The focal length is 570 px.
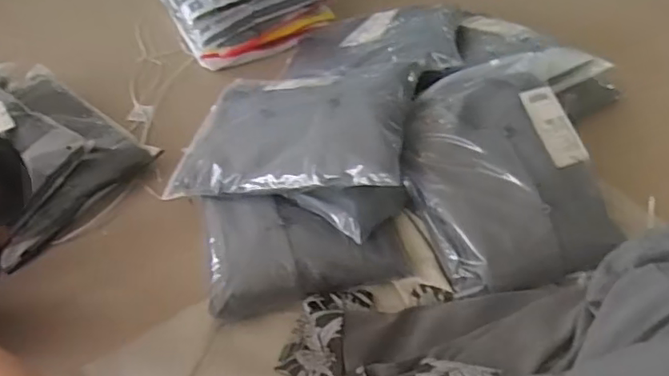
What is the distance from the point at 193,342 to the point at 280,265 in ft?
0.49

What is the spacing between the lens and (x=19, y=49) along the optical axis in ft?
4.01

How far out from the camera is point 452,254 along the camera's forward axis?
0.76 metres

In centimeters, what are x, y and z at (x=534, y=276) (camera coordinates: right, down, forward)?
(26.2, 11.6, 74.7)

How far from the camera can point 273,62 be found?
1182 millimetres

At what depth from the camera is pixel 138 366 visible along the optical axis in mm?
719

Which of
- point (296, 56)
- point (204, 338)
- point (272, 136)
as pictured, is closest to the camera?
point (204, 338)

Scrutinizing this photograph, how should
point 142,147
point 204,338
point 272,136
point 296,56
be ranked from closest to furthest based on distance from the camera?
1. point 204,338
2. point 272,136
3. point 142,147
4. point 296,56

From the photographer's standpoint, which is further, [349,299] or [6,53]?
[6,53]

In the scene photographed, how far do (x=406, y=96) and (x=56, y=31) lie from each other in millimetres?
875

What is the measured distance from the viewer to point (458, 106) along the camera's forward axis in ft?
2.75

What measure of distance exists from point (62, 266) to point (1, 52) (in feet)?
2.14

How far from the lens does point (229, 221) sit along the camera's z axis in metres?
0.82

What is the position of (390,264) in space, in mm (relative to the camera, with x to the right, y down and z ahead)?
(75, 103, 769)

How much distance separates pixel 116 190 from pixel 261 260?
341 millimetres

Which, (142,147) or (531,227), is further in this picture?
(142,147)

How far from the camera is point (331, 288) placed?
0.77m

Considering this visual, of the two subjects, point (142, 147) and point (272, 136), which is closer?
point (272, 136)

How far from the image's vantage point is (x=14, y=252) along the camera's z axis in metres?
0.85

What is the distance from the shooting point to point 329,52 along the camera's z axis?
1121 millimetres

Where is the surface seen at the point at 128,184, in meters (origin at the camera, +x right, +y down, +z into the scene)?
(-0.345, -0.006, 0.953)

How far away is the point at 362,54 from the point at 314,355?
1.725 ft

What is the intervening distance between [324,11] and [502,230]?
2.237 feet
